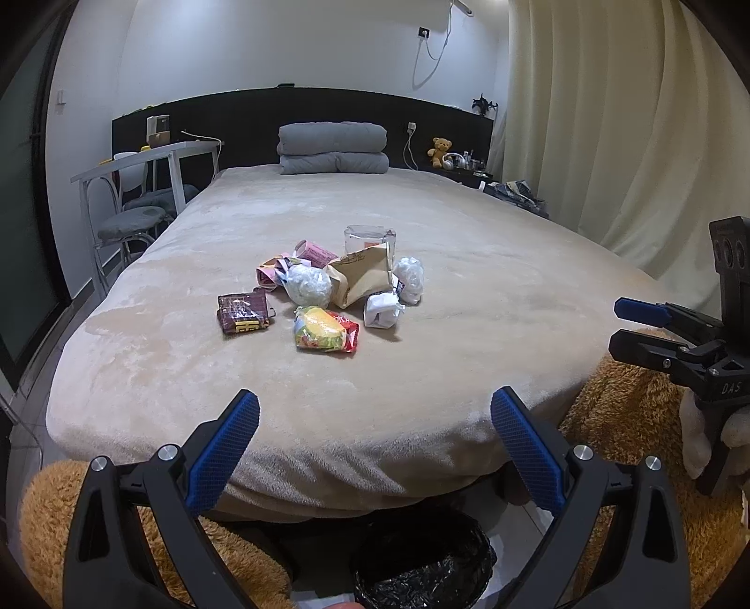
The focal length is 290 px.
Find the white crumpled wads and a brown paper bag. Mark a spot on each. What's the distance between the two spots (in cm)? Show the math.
White crumpled wads: at (408, 279), depth ~ 35.6 cm
Brown paper bag: at (363, 277), depth ~ 32.5 cm
Difference in the image plane ~ 5.4 cm
Depth difference = 35.6 - 32.5 = 3.1 cm
Straight-line distance = sqrt(difference in the image plane**2 + depth difference**2) = sqrt(5.4**2 + 3.1**2) = 6.2 cm
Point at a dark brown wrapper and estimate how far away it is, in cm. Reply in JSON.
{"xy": [244, 313], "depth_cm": 28.2}
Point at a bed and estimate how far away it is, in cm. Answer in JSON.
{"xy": [422, 375], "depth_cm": 27.6}
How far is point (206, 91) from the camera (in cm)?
126.4
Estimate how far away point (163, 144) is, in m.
0.775
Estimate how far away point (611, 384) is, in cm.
22.3
